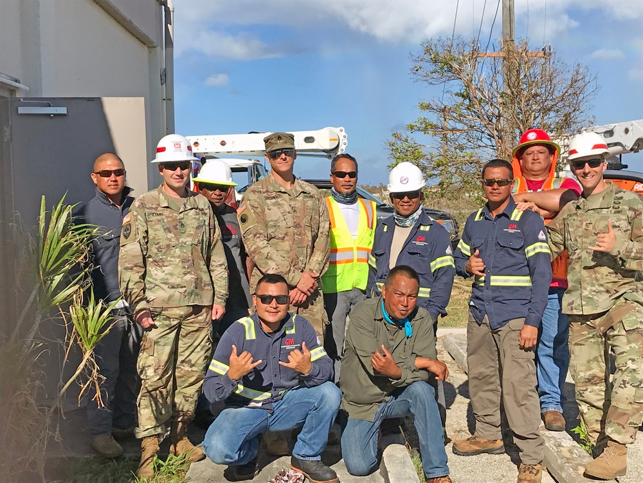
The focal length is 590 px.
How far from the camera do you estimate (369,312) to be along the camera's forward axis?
13.4 ft

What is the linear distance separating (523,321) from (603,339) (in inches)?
23.9

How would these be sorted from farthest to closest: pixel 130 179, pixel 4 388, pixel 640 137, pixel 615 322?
1. pixel 640 137
2. pixel 130 179
3. pixel 615 322
4. pixel 4 388

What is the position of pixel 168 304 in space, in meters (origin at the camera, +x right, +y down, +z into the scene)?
(-1.04, 0.43, 4.01)

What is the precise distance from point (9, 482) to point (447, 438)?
308cm

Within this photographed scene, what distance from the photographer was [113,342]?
169 inches

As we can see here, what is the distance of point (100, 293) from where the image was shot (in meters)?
4.32

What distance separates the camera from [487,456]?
434 centimetres

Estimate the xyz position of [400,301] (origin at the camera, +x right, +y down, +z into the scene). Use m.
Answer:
(0.52, 0.40, 3.87)

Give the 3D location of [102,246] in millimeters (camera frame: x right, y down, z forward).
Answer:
(-1587, 35, 4262)

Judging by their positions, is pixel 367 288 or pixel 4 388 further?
pixel 367 288

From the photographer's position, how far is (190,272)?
4.09 meters

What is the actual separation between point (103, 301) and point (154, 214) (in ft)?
2.64

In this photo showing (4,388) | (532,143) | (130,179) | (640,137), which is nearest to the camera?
(4,388)

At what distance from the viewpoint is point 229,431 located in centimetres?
372

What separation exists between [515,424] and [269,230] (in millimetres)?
2213

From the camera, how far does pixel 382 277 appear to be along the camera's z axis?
177 inches

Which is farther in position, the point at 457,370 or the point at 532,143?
the point at 457,370

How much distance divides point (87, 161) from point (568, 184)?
4054 millimetres

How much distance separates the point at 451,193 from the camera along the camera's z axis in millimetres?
13305

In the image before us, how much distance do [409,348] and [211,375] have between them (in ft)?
4.40

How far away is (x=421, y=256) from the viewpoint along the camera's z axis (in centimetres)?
441

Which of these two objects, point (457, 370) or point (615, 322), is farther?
point (457, 370)
